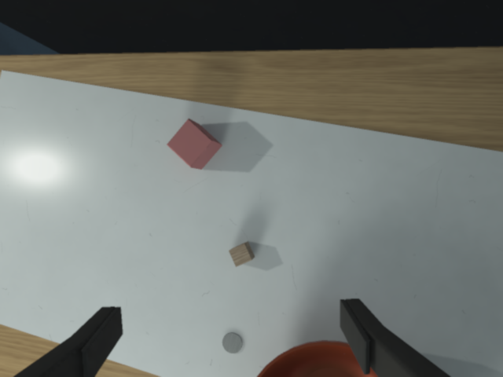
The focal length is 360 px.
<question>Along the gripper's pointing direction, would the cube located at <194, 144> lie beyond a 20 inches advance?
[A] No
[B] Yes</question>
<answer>A</answer>
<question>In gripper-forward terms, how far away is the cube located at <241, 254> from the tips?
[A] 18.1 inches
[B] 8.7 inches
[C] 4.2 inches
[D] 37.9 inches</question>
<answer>B</answer>
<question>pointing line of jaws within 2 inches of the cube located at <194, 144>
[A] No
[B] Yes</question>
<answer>A</answer>
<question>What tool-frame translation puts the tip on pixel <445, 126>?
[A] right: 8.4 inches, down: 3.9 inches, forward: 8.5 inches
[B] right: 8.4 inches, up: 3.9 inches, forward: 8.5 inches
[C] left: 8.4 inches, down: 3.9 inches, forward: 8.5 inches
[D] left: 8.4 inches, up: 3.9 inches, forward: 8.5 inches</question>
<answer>B</answer>
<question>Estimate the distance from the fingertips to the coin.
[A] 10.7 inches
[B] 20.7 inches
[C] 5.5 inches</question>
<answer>A</answer>
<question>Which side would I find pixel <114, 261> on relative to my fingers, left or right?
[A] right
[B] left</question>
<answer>B</answer>
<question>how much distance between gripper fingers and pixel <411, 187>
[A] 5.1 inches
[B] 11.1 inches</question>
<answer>B</answer>
